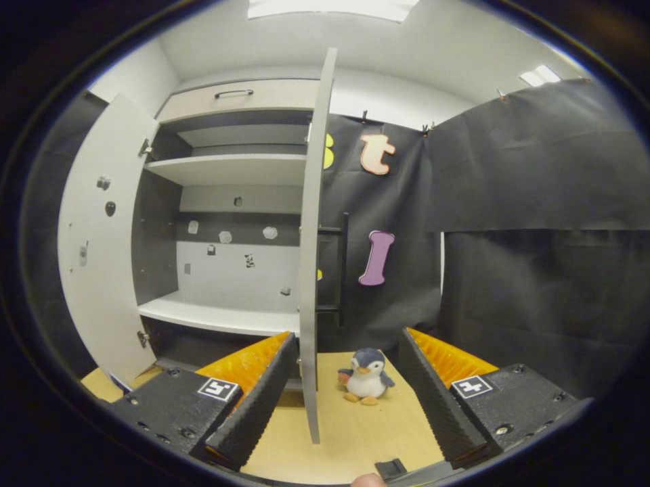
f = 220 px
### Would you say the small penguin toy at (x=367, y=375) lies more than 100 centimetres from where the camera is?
no

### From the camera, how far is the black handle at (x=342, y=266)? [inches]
9.3 inches

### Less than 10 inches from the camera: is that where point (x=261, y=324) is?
no

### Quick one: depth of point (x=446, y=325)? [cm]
88.7 centimetres

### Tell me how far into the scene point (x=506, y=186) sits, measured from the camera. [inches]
21.7 inches

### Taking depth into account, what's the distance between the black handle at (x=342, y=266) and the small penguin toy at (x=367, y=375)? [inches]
21.0 inches

